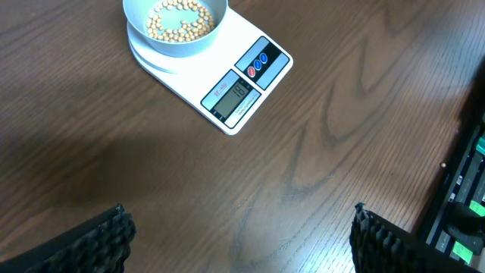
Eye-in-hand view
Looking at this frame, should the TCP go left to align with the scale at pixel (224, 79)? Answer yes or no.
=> Yes
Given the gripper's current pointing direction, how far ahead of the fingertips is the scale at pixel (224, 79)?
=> ~26.4 centimeters
